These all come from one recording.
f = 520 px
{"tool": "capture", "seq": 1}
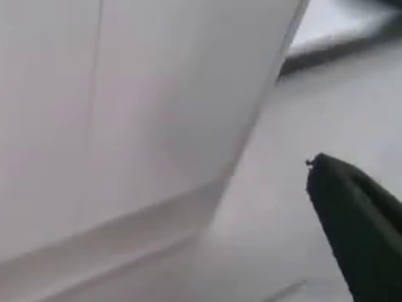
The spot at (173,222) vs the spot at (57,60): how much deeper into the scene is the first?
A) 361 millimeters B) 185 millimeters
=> A)
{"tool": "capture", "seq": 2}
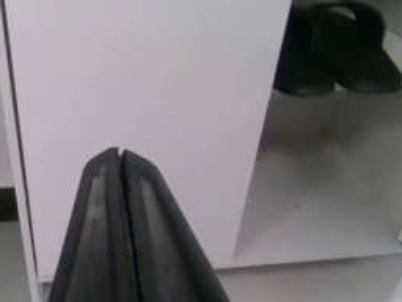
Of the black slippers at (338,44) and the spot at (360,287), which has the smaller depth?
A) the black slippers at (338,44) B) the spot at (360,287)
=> A)
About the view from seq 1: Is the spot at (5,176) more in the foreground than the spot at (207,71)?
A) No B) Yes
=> B)
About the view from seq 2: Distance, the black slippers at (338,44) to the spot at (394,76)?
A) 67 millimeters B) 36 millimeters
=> A)
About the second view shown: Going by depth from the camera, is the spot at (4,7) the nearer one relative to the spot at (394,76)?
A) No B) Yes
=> B)
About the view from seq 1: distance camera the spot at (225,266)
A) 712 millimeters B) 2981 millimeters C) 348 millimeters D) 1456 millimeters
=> A)
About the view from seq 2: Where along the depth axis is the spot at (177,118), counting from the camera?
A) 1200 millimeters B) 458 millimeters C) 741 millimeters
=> B)
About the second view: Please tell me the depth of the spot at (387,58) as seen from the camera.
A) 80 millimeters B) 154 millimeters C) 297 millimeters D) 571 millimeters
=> D)
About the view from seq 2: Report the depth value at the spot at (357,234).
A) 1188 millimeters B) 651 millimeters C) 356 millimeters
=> B)
